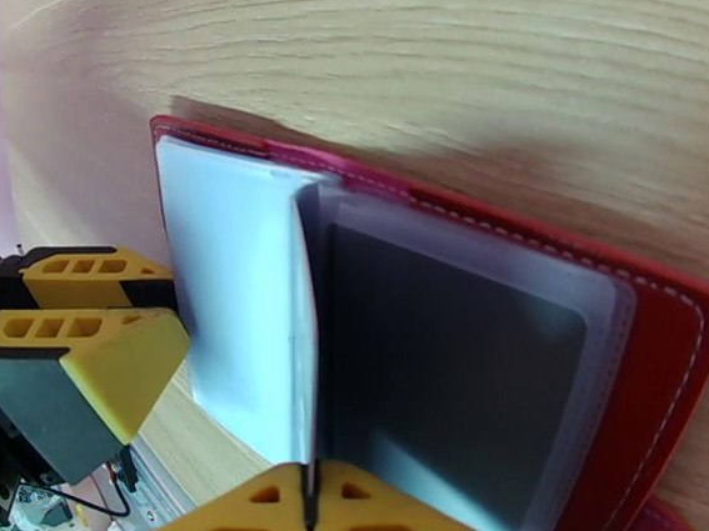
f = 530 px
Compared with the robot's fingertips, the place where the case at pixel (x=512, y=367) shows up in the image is higher.
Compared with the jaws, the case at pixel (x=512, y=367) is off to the right.
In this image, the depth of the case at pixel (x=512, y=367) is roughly 77 mm.
